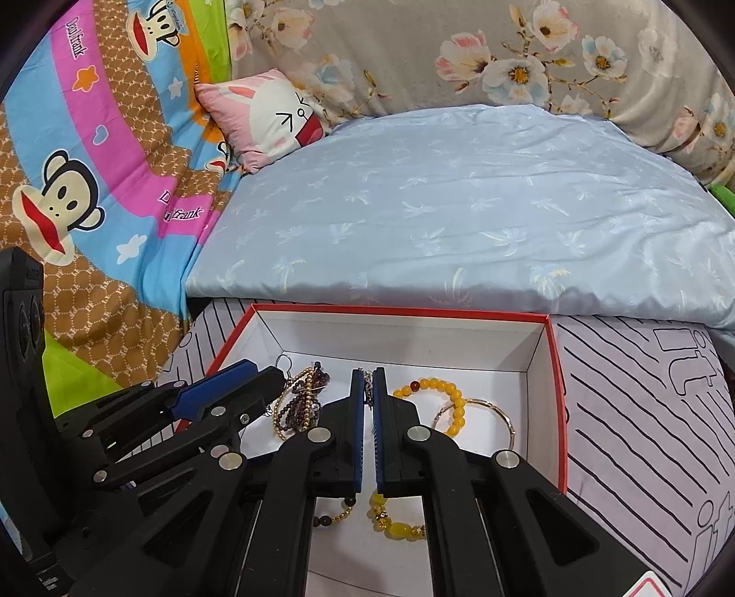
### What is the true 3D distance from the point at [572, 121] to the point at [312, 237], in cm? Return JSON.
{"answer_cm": 86.3}

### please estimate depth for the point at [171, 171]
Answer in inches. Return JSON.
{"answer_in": 17.9}

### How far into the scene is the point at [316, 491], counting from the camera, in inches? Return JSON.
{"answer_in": 2.6}

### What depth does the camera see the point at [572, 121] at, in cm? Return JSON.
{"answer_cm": 55.1}

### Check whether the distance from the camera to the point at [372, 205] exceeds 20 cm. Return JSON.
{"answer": true}

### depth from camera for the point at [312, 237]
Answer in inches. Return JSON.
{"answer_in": 13.4}

